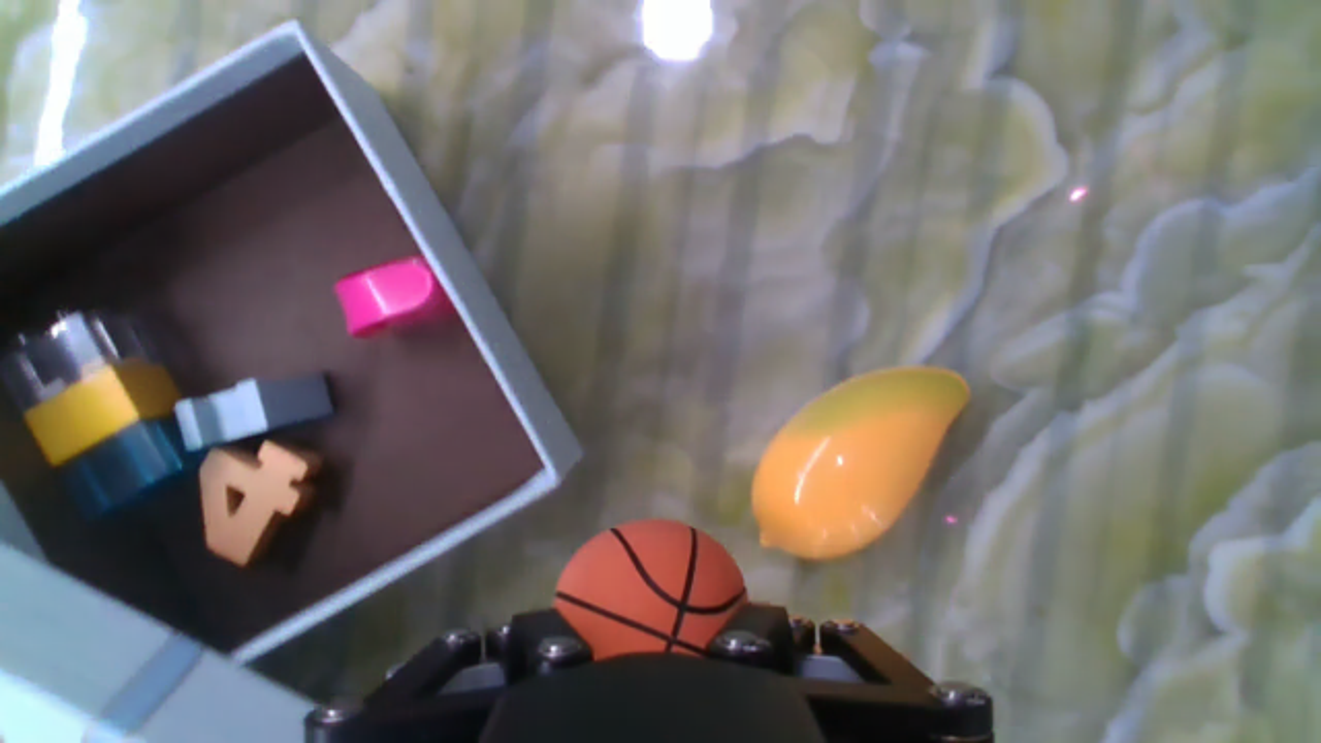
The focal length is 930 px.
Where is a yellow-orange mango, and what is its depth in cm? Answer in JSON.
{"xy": [851, 465], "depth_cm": 29.4}
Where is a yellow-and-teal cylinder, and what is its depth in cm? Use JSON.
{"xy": [93, 422], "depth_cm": 29.3}
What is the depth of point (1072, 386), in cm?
32.7
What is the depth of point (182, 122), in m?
0.270
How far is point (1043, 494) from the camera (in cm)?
32.7
